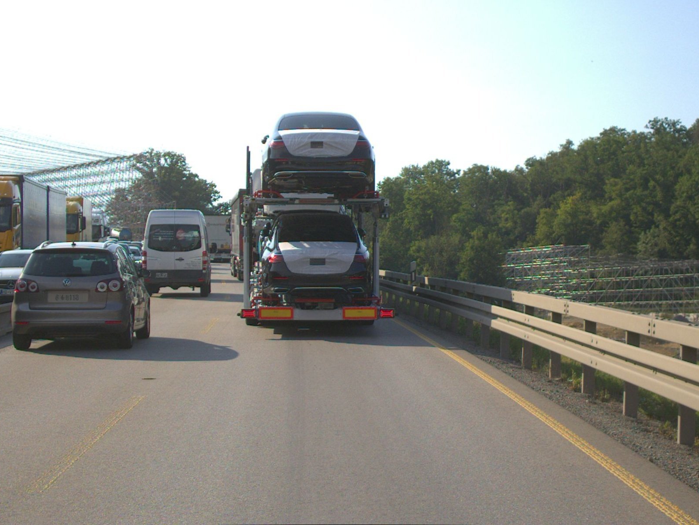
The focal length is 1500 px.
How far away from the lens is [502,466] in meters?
10.2

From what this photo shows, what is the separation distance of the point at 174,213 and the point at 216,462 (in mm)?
34328

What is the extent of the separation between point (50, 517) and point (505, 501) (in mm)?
2633

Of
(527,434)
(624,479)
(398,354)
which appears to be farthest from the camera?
(398,354)

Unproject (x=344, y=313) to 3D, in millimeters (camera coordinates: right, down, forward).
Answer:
(-87, 816, 24238)

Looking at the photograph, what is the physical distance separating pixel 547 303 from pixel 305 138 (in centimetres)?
666

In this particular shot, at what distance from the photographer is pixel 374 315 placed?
24266 millimetres

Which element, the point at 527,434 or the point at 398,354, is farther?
the point at 398,354

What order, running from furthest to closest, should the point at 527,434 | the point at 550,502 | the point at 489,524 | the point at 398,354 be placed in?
the point at 398,354 → the point at 527,434 → the point at 550,502 → the point at 489,524

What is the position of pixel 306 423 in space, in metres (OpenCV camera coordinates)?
(-0.36, 1.34, 12.52)

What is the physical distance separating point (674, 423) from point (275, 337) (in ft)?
36.7

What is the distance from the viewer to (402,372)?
17754mm

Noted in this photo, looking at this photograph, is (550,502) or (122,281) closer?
(550,502)

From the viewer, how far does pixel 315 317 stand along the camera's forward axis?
2417 cm

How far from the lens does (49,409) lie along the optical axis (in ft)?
44.2

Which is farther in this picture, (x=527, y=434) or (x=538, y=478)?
(x=527, y=434)

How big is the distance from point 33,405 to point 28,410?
43cm

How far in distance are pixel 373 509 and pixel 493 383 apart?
778 centimetres

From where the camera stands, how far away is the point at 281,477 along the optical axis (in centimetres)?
957

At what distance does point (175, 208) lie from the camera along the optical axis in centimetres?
4425

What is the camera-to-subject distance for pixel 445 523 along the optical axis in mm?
8110

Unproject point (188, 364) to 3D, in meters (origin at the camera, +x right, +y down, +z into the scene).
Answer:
(-1.99, 1.26, 18.56)

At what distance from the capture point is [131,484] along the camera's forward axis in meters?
9.33
